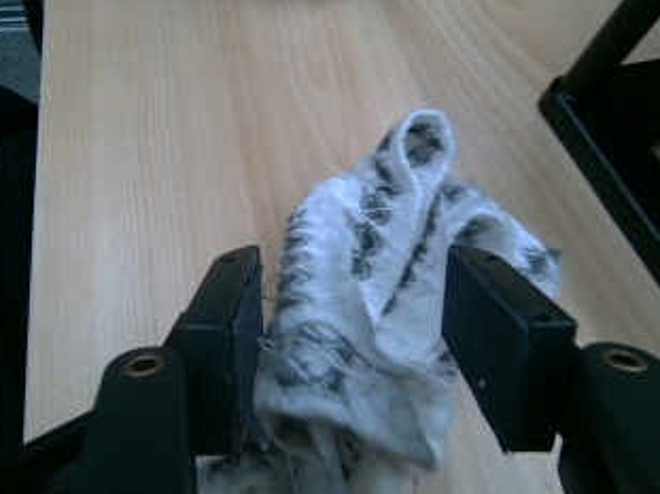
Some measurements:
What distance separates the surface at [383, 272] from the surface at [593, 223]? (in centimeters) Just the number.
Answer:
13.5
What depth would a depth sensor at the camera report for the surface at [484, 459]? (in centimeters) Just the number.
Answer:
15.3
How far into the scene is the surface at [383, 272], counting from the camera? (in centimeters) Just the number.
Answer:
11.7
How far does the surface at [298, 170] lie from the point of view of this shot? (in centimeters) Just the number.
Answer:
19.7
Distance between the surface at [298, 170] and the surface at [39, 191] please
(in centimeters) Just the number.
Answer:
10.3
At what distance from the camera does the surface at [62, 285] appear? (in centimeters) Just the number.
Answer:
16.1
